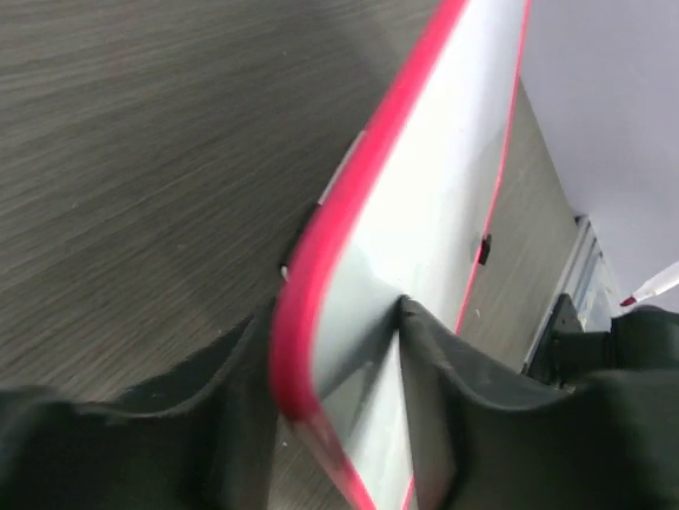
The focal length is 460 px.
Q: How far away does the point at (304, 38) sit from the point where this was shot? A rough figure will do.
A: It's roughly 34 centimeters from the lens.
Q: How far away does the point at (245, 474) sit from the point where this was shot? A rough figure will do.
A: It's roughly 8 centimeters from the lens.
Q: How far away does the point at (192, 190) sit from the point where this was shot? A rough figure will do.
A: It's roughly 26 centimeters from the lens.
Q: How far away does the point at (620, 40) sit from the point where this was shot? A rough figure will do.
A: It's roughly 59 centimeters from the lens.
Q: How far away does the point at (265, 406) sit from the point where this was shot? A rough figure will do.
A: It's roughly 10 centimeters from the lens.
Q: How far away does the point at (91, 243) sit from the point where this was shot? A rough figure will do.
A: It's roughly 22 centimeters from the lens.
